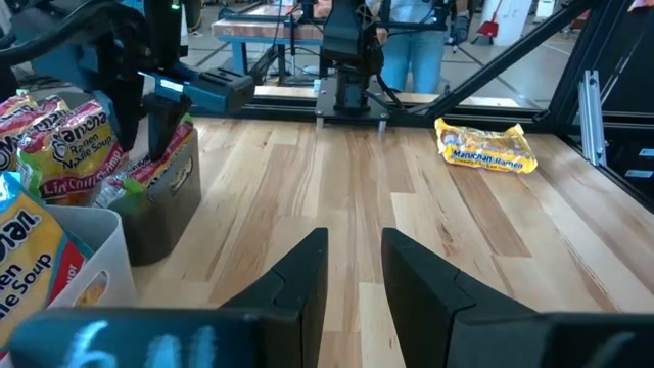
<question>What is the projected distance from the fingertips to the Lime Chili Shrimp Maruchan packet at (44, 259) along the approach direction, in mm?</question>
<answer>Approx. 80 millimeters.</answer>
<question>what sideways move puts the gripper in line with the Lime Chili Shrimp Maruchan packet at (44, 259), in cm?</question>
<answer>18.9 centimeters to the left, more or less.</answer>
